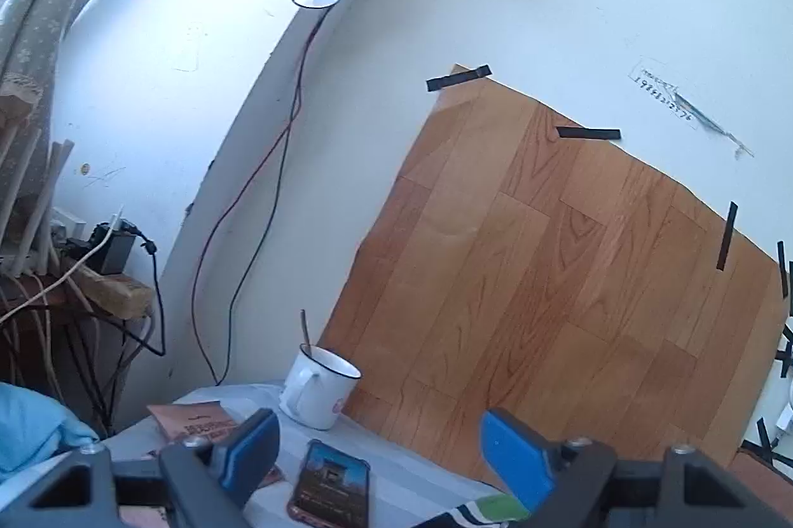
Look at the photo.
I'd like the distance from the camera to the pale blue cloth. Measure in cm.
29.0cm.

The phone near (330, 492) to the pale blue cloth near (6, 420), how far? Measure in cm.
32.3cm.

How wide is the white enamel mug where the fingers would close on it? Measure in cm.
8.1cm.

camera to the white enamel mug distance pls
Measure in cm.
58.6cm.

Can you tell how far the phone near (330, 492) is from the camera? Measure in cm.
45.9cm.

